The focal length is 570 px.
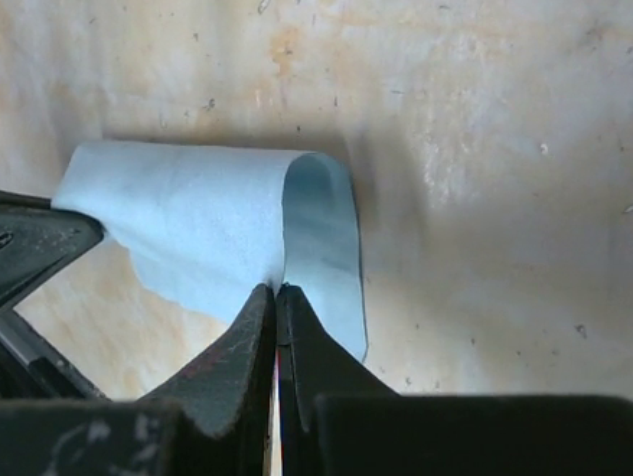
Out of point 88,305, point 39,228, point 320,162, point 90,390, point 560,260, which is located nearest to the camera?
point 560,260

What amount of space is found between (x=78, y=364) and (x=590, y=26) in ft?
1.116

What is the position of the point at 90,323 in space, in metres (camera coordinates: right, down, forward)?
(-0.130, 0.049, 0.320)

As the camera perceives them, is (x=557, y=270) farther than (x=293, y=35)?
No

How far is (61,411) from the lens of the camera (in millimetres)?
33

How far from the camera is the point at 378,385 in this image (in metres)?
0.083

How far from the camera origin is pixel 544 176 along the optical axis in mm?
120

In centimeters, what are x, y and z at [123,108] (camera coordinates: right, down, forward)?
(-8.0, -5.3, 22.8)

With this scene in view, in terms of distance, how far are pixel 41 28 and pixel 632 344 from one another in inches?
10.63

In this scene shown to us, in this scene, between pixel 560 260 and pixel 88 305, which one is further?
pixel 88 305

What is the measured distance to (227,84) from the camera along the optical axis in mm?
180

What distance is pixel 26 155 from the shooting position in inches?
12.43

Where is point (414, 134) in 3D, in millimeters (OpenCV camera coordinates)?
(24, -25, 138)

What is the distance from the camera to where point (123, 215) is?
193mm

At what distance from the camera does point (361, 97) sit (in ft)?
0.478

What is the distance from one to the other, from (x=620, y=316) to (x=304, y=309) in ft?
0.213

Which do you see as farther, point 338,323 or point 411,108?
point 338,323

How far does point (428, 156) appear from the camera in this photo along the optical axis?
0.137 m

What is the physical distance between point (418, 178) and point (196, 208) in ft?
0.204

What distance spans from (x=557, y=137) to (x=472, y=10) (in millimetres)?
32

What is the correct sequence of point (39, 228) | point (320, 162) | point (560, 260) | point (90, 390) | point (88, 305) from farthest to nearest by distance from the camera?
point (90, 390) → point (88, 305) → point (39, 228) → point (320, 162) → point (560, 260)

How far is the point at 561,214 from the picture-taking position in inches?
4.72
